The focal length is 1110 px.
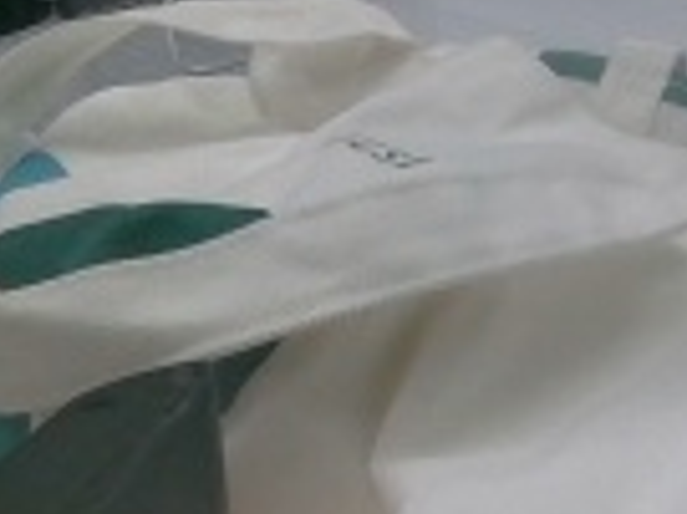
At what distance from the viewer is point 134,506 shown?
8.1 cm

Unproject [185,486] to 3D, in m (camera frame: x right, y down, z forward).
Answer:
(-0.012, 0.018, 0.089)

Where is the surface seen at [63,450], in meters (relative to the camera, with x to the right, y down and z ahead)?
(-0.019, 0.014, 0.083)

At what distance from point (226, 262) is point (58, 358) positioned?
0.110 feet

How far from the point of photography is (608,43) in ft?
1.625

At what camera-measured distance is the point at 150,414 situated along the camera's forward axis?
0.287 feet

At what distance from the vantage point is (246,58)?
14.39 inches

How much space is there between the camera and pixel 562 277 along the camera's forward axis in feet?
0.691

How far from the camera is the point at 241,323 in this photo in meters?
0.203

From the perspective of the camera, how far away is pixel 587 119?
310 millimetres

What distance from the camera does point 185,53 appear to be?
36.8cm

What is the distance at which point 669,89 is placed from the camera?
1.020 ft

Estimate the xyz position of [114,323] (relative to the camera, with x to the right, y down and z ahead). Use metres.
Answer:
(-0.038, 0.012, 0.203)
